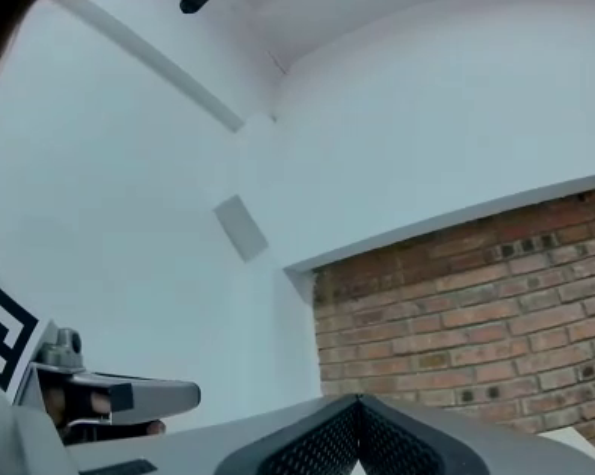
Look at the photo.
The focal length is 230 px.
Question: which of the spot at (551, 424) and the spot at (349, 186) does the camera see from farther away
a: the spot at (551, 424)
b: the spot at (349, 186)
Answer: b

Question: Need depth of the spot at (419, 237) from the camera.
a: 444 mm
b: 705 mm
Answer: b

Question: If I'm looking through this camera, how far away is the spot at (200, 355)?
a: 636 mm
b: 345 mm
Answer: a

